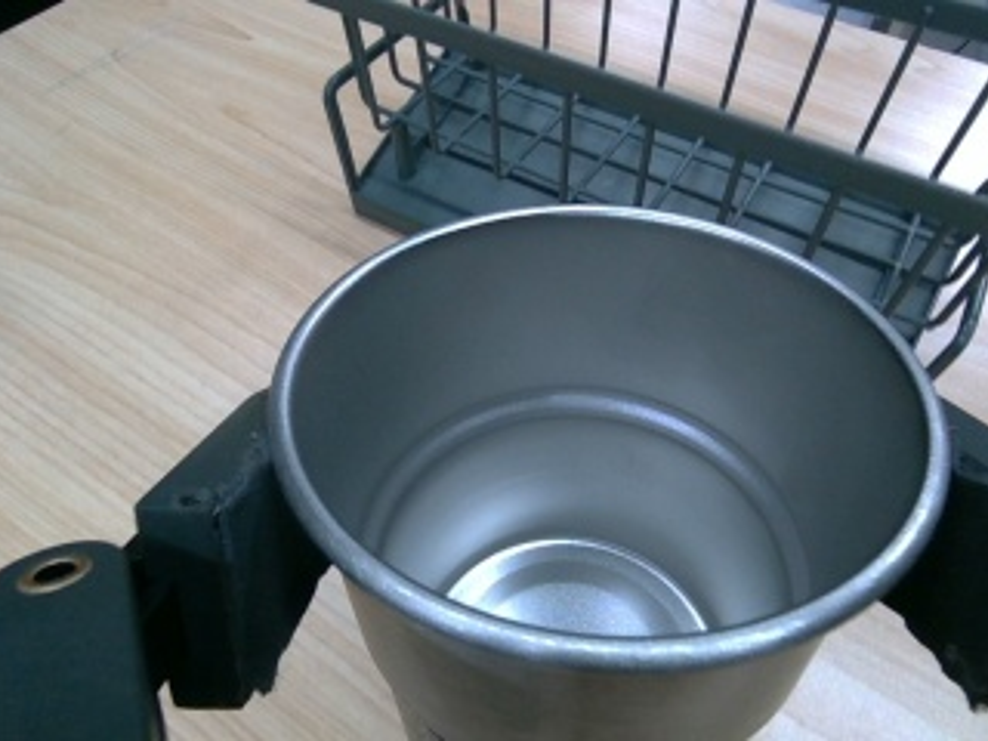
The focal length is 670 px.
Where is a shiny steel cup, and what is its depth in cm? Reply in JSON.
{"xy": [609, 443], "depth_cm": 12.0}
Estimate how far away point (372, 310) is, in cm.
8.7
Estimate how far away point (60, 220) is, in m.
0.300
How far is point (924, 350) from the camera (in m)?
0.256
